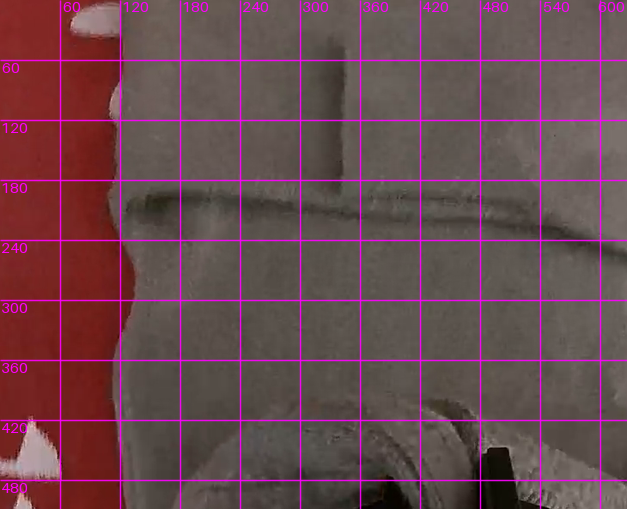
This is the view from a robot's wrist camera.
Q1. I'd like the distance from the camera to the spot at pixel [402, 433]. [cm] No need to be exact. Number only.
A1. 10

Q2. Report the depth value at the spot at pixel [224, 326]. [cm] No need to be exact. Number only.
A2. 18

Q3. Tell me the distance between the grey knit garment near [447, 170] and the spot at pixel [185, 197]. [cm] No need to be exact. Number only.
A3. 11

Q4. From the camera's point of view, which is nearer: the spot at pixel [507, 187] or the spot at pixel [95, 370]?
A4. spot at pixel [95, 370]

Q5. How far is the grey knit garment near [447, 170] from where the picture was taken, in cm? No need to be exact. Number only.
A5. 21

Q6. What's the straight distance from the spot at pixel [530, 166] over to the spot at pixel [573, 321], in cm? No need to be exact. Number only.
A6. 7

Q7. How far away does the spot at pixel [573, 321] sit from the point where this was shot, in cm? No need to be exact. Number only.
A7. 20

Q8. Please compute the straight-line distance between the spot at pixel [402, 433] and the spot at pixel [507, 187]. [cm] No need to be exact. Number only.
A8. 15

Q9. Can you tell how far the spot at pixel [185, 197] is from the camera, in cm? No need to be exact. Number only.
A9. 19

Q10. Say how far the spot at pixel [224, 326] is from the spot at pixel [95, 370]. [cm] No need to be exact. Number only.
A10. 5

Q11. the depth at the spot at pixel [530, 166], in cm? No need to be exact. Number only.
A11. 22

